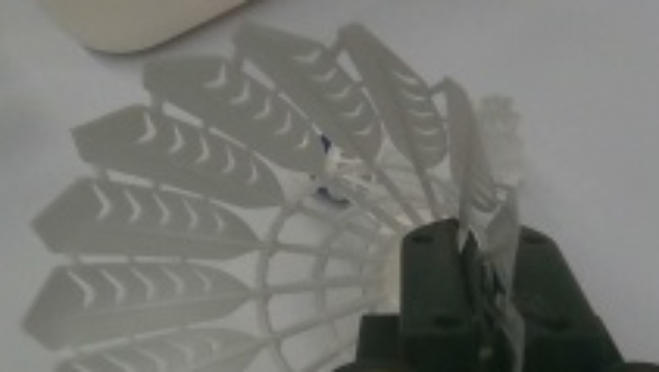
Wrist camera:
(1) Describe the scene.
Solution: A pale plastic shuttlecock with its skirt spread out fills much of the view, on a plain whitish surface. Dark green gripper parts are at the lower right, against the skirt. Part of a smooth beige object shows at the top left.
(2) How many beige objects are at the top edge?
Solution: Just one.
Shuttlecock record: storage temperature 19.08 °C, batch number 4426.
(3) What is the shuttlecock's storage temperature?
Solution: The shuttlecock's storage temperature is 19.08 °C.
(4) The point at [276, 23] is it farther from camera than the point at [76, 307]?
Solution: Yes
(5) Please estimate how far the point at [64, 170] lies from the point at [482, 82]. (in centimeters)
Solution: About 17.3 centimetres
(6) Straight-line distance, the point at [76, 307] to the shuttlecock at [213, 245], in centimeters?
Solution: About 3.1 centimetres
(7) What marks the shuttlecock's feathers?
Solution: The feathers have rows of small V-shaped or curved slits.
